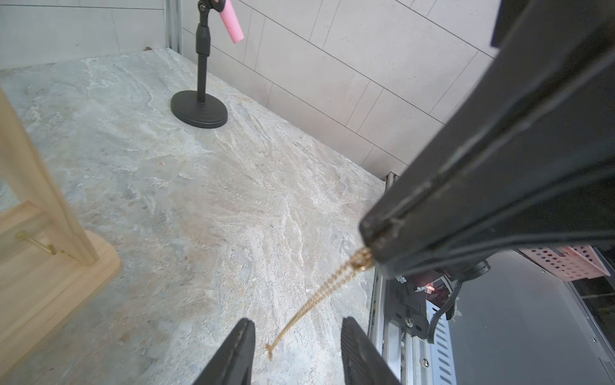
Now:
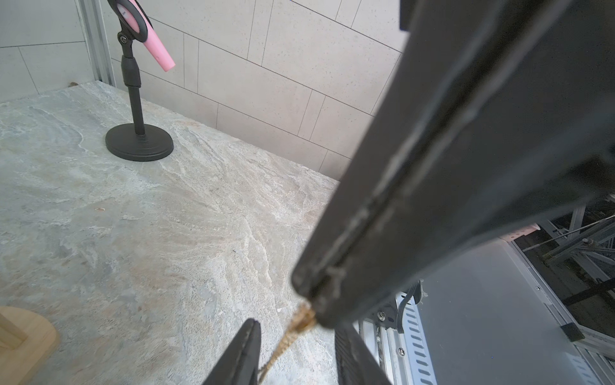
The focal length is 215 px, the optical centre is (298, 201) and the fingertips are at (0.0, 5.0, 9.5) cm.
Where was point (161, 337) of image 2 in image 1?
[201, 287]
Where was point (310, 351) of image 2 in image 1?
[333, 336]
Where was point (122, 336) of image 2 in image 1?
[170, 277]
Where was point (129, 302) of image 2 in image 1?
[177, 250]
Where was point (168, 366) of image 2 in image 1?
[204, 314]
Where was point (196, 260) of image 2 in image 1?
[237, 226]
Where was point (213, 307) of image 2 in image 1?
[248, 272]
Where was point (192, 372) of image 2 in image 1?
[224, 325]
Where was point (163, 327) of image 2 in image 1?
[203, 279]
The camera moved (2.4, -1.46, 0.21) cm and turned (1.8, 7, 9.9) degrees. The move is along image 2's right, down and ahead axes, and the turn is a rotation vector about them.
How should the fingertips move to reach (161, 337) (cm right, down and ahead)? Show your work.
Same point in image 1: (201, 287)
Lens distortion: small
Corrected for the turn = (201, 287) rotated by (-1.8, -7, -9.9) degrees = (184, 320)
Shift in x = 184 - 161 = 23 px
Pixels from centre = 184 - 298 = -114 px
Depth = (focal length · move right - pixels from centre · move ahead) / shift = (215 · 2.4 - (-114) · 0.21) / 23 = (516 - (-23.94)) / 23 = 539.94 / 23 = 23.5 cm
Right of the camera ≈ -15.0 cm
Down from the camera ≈ 13.8 cm
Offset = (right, down, depth) - fingertips = (-15.0, 13.8, 23.5) - (0.0, 5.0, 9.5) = (-15.0, 8.8, 14.0) cm
Would the fingertips close on that exact spot? no
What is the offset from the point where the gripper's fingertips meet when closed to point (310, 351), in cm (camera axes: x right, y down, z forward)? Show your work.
Same point in image 1: (333, 336)
Lens distortion: small, but non-square pixels can throw off triangulation
Depth ≈ 28.3 cm
Right of the camera ≈ 1.6 cm
Down from the camera ≈ 18.4 cm
Offset = (right, down, depth) - fingertips = (1.6, 18.4, 28.3) - (0.0, 5.0, 9.5) = (1.6, 13.4, 18.8) cm
Would the fingertips close on that exact spot? no
